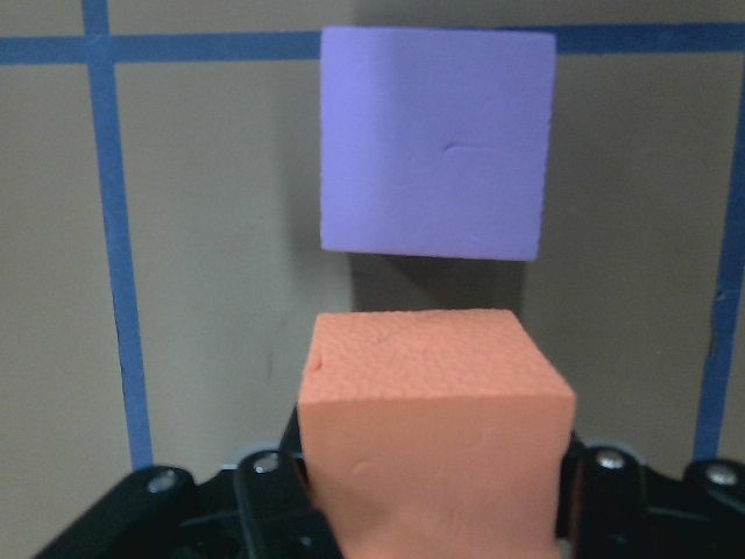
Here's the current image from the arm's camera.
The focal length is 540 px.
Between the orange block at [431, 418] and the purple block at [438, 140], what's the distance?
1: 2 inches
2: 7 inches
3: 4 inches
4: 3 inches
4
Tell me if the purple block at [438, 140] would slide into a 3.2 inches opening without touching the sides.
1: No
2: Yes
2
